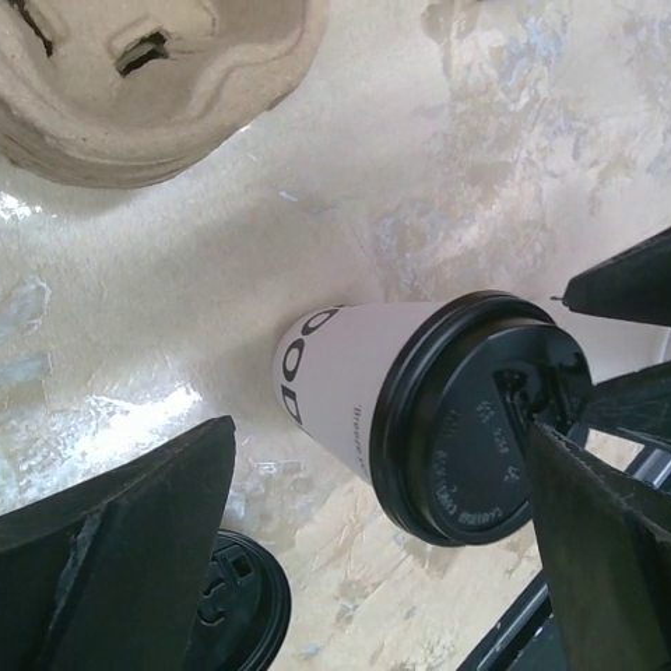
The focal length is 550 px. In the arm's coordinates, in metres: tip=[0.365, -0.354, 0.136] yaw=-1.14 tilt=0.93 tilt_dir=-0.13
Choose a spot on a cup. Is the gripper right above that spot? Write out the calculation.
Cup: at (424, 394)
Spot straight below the gripper: (228, 372)
Offset right in the picture ≈ 0.019 m
Offset up in the picture ≈ 0.006 m (measured in the arm's xy plane; from this camera angle, the point appears below the landing spot)
Picture right, in the arm's axes = (cos(yaw), sin(yaw)) = (cos(-1.14), sin(-1.14)) = (0.418, -0.909)
Picture up, in the arm's axes = (-sin(yaw), cos(yaw)) = (0.909, 0.418)
Move = offset right × picture right + offset up × picture up = 0.019 × (0.418, -0.909) + 0.006 × (0.909, 0.418) = (0.013, -0.015) m
Target = tip + move = (0.365, -0.354) + (0.013, -0.015) = (0.378, -0.369) m
Length of the move = √(0.013² + (-0.015)²) = 0.01985 m
Lined up (within 0.02 m)? 0.01985 < 0.02, so yes
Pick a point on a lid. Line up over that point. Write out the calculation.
Lid: at (241, 622)
Spot straight below the gripper: (228, 372)
Offset right in the picture ≈ 0.000 m
Offset up in the picture ≈ -0.115 m
Picture right, in the arm's axes = (cos(yaw), sin(yaw)) = (cos(-1.14), sin(-1.14)) = (0.418, -0.909)
Picture up, in the arm's axes = (-sin(yaw), cos(yaw)) = (0.909, 0.418)
Move = offset right × picture right + offset up × picture up = 0.000 × (0.418, -0.909) + (-0.115) × (0.909, 0.418) = (-0.105, -0.048) m
Target = tip + move = (0.365, -0.354) + (-0.105, -0.048) = (0.260, -0.402) m
Length of the move = √((-0.105)² + (-0.048)²) = 0.115 m
Lined up before moving (within 0.02 m)? 0.115 ≥ 0.02, so no
